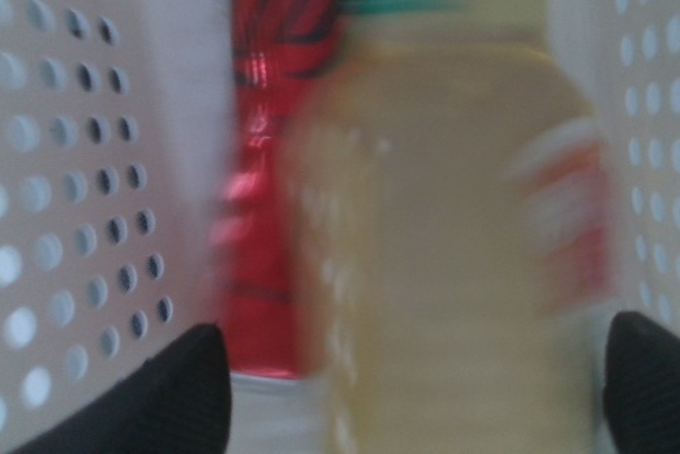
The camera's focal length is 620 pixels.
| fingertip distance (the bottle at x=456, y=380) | 85 millimetres |
